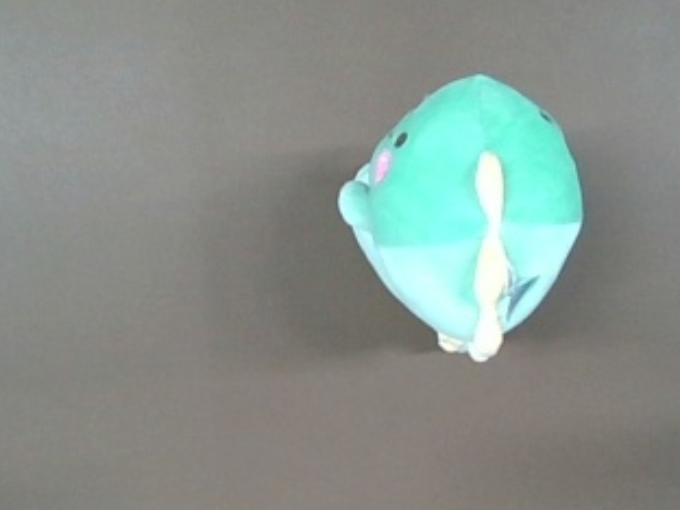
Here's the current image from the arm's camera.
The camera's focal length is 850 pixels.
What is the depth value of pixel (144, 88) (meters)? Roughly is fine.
It's 0.55m away.
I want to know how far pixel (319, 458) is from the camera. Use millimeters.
That's 564mm.
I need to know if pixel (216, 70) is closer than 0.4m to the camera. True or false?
false
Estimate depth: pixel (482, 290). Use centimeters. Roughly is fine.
It's 38cm away.
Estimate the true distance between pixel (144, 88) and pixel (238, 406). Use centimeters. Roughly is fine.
Around 22cm.
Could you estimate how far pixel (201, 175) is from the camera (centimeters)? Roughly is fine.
It's roughly 56cm from the lens.
